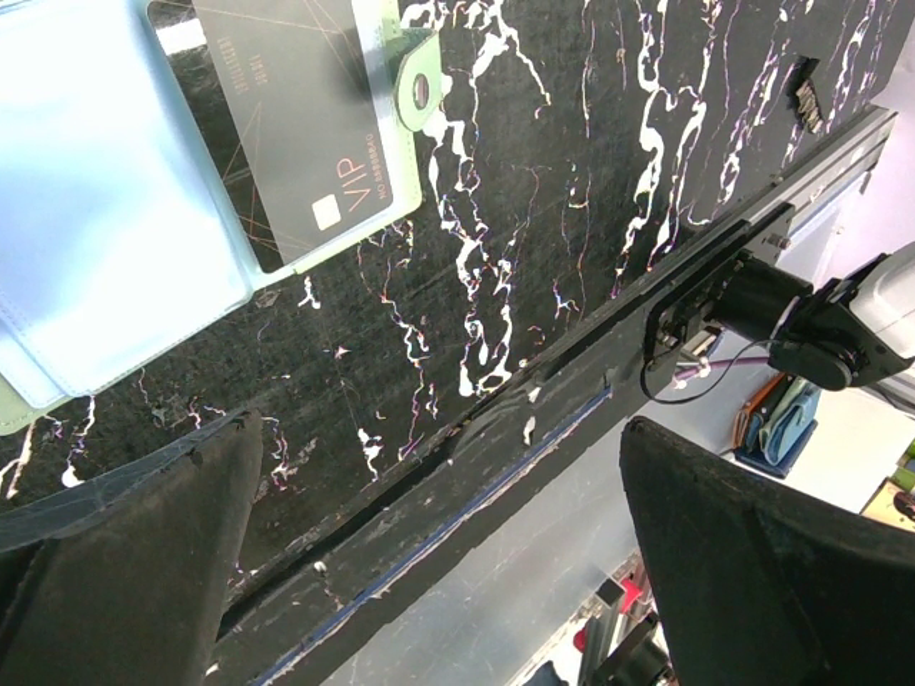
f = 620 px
- Tell me whether the card holder seen at (40, 185) is left or right of the end effector.
- Should be left.
- How far must I push the gripper forward so the fingertips line up with the dark card seen at (283, 115)? [mm]
- It's 84 millimetres.
- Where does the dark card seen at (283, 115) sit, left or right, with respect to the gripper?
- That's left.
- Ignoring left-right and up-down, how far ahead of the fingers along the gripper's pointing direction is the card holder seen at (40, 185)? [mm]
- About 42 millimetres, forward only.
